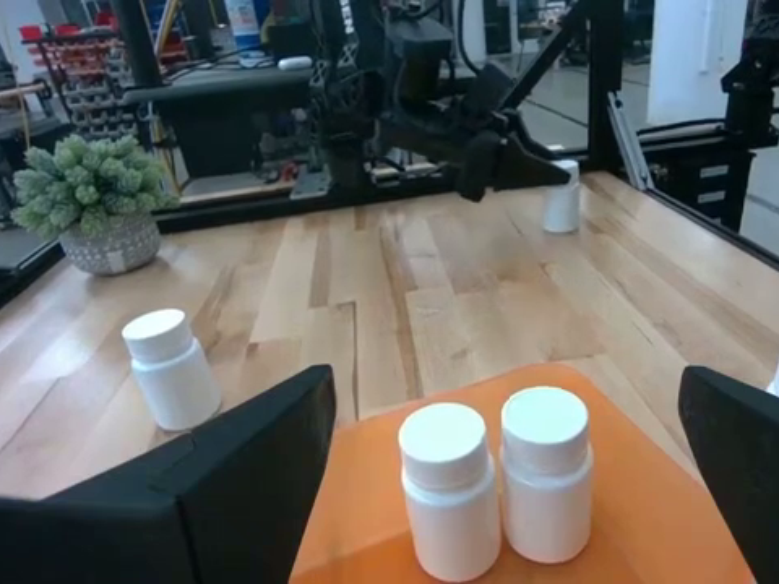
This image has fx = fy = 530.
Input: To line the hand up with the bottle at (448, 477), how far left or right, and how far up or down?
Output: You'd go 1.6 cm left and 8.6 cm down.
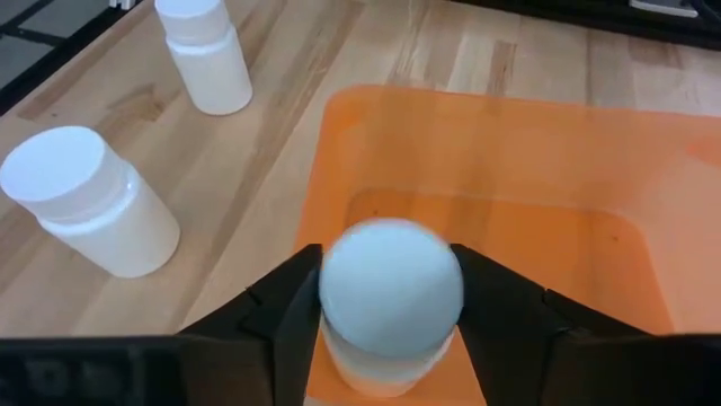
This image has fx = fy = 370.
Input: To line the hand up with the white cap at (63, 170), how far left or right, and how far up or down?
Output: You'd go 11.9 cm left and 1.9 cm up.
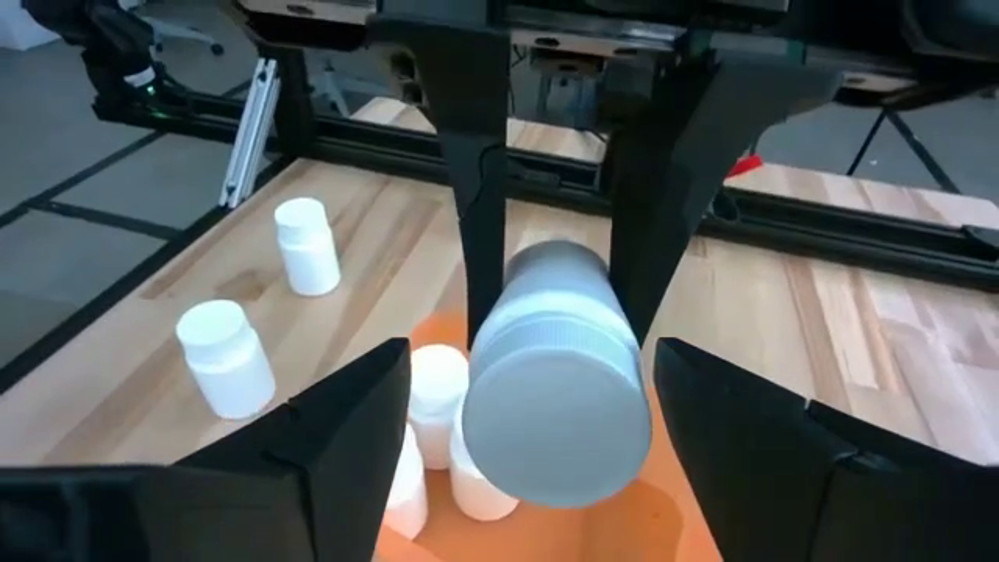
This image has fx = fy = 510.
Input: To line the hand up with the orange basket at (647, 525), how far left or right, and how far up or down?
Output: You'd go 7.4 cm right and 17.2 cm down.
